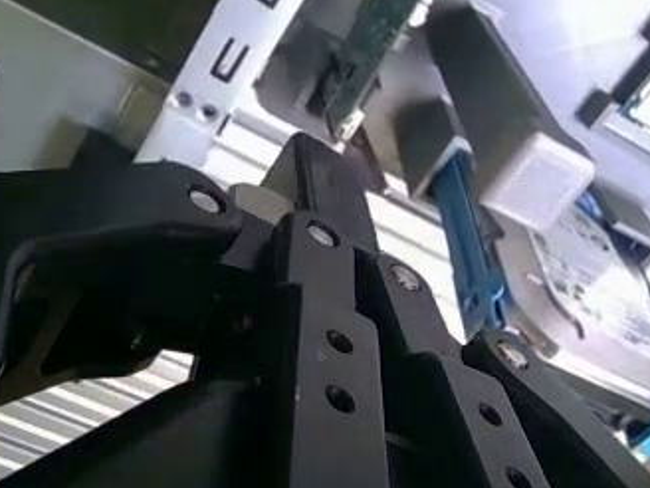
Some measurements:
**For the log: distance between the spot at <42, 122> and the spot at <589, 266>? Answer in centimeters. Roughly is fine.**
Around 23 cm, point to point.

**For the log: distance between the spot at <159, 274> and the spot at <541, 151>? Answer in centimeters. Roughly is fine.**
Around 16 cm, point to point.

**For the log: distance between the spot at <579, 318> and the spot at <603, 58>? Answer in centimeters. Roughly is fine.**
Around 13 cm, point to point.

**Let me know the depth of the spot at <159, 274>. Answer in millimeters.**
It's roughly 106 mm from the lens.

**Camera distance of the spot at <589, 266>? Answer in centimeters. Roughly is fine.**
That's 34 cm.

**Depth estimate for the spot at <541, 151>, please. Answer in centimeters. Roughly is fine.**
The depth is 24 cm.

